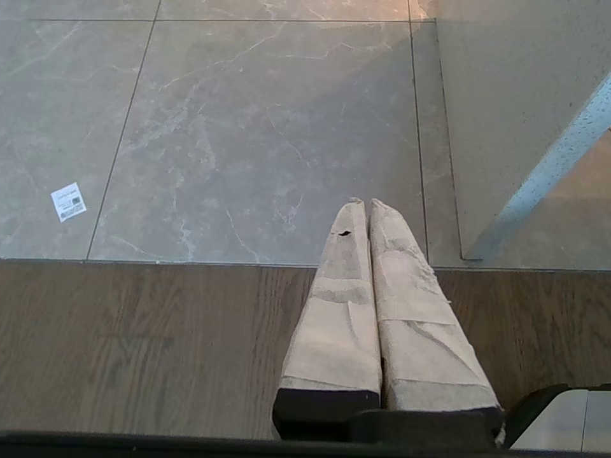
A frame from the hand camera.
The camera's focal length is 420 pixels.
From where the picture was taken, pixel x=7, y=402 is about 27 inches away.
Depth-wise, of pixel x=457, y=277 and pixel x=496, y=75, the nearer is pixel x=496, y=75.
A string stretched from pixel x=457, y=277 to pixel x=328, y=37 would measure 25 inches.
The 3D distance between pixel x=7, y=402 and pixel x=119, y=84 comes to 26 inches.
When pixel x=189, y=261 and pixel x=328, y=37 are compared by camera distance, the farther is pixel x=328, y=37.
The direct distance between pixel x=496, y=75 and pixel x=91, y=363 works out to 30 inches.
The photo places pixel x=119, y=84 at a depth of 37 inches.
